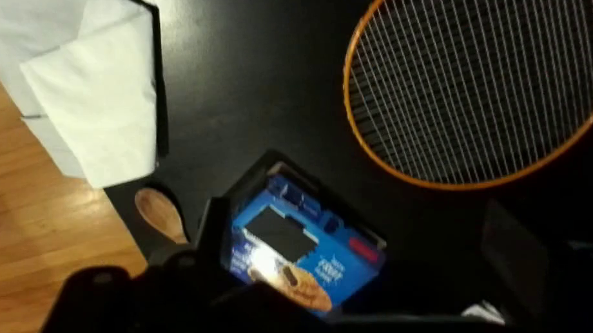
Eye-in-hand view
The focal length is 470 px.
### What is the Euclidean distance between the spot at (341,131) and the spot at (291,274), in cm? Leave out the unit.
20.0

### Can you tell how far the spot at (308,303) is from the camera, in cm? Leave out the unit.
65.0

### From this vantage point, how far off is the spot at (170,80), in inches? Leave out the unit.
20.9

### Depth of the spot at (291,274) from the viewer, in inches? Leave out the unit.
24.4

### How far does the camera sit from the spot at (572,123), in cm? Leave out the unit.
56.1

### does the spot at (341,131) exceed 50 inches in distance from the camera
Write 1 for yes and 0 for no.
0

